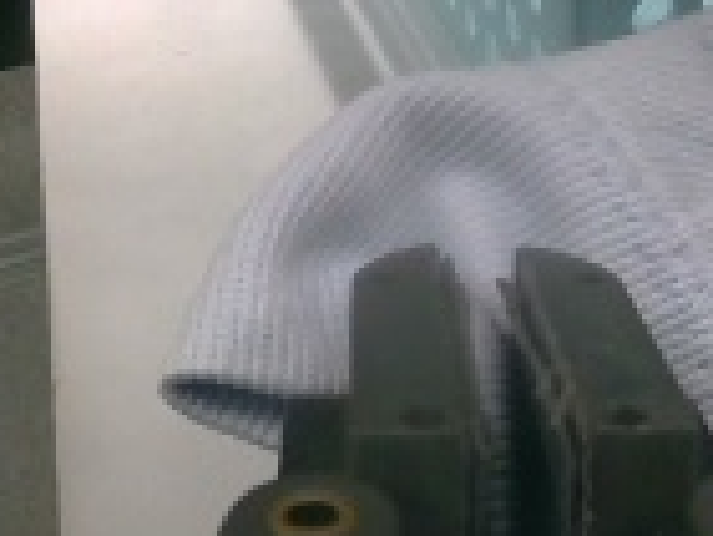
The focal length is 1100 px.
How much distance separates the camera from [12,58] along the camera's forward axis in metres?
1.445

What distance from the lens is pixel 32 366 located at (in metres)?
1.239

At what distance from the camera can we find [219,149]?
28.5cm

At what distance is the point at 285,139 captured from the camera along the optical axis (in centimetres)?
28.5

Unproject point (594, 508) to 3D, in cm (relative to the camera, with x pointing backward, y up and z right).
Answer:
(-7.7, -1.7, 1.7)

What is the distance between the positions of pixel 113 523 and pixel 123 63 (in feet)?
0.520

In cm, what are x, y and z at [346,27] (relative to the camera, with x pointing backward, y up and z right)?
(-32.1, 7.0, -0.3)

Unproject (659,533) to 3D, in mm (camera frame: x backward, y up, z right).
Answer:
(-77, -19, 21)

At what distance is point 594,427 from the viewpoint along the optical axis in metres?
0.076

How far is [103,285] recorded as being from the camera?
25.4 cm

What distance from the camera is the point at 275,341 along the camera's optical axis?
0.121 metres

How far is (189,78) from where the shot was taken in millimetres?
311

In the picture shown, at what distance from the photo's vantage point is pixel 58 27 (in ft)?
1.116
